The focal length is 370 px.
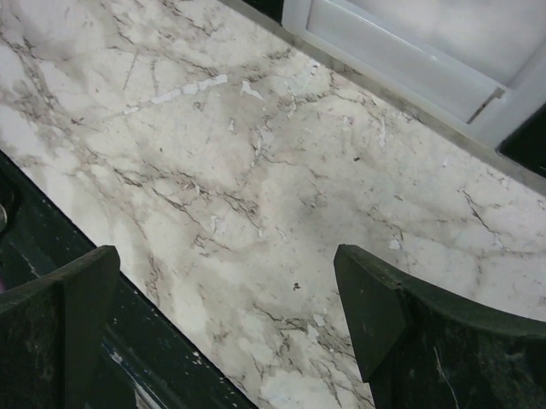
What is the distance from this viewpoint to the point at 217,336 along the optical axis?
0.265 metres

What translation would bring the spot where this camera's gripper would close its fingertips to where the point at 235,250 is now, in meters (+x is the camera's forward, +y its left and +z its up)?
(0.106, 0.007, -0.013)

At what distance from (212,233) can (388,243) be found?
0.117 metres

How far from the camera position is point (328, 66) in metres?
0.221

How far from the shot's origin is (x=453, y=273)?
209mm

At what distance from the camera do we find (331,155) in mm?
225

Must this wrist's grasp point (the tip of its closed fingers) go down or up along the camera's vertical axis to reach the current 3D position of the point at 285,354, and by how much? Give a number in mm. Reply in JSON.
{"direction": "down", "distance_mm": 82}

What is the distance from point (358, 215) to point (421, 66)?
0.287 feet

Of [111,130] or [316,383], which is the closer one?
[316,383]

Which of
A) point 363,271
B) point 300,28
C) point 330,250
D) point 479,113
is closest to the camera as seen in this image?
point 363,271

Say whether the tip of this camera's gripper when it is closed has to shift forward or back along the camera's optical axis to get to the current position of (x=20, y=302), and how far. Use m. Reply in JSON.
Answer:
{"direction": "back", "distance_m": 0.066}

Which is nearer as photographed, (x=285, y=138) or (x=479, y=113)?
(x=479, y=113)

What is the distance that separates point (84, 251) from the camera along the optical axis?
30.5 centimetres

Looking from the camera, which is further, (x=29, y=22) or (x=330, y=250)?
(x=29, y=22)

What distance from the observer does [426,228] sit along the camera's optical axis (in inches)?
8.32

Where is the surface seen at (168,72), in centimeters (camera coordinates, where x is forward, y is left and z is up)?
(25.8, 7.4, 9.4)

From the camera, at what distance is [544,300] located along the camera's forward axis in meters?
0.195

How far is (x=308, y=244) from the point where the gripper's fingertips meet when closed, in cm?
9.6

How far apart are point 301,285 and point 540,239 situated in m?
0.129

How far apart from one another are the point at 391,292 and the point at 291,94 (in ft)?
0.528

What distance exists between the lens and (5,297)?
87 millimetres

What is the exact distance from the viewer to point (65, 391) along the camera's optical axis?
3.84 inches

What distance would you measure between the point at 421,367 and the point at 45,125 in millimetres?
338

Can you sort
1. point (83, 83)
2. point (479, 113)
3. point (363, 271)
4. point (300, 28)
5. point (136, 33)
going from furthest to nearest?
point (83, 83) > point (136, 33) > point (300, 28) > point (479, 113) > point (363, 271)

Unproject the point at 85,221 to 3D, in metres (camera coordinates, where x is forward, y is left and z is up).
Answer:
(0.300, 0.158, -0.015)

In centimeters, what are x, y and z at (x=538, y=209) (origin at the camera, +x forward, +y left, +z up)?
(19.3, -13.2, -0.2)
